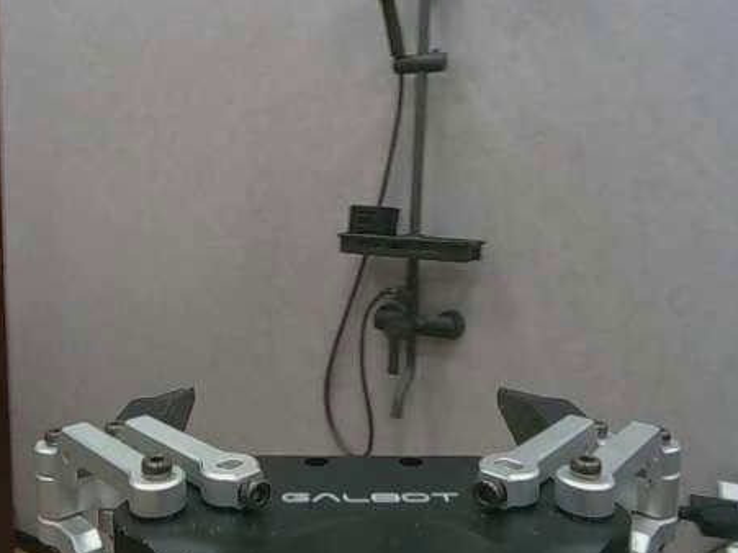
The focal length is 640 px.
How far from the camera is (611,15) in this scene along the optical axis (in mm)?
1178

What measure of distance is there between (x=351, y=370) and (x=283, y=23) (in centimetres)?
82.4

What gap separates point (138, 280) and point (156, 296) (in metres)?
0.080

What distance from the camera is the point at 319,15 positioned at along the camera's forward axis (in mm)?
1426

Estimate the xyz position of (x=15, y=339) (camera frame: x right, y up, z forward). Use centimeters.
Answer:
(-115.7, -20.8, 201.3)

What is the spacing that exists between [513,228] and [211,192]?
0.761 meters

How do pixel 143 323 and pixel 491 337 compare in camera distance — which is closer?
pixel 491 337

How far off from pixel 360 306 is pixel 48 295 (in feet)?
3.562

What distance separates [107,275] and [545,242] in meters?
1.219

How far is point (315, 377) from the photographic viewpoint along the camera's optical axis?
1.523 m

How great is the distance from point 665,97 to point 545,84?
208mm

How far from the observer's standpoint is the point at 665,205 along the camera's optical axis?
1.175 metres

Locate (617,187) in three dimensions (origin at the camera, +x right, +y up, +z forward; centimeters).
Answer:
(45.3, 16.4, 120.4)

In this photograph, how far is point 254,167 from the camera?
1541 millimetres

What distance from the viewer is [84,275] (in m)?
1.840

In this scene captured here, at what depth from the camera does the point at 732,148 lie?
112.2cm

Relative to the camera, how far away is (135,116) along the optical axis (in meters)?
1.698

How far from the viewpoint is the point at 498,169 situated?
1.293 m

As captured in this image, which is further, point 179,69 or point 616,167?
point 179,69

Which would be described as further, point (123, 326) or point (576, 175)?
point (123, 326)

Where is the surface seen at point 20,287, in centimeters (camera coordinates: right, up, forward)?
(-112.0, -3.6, 197.1)
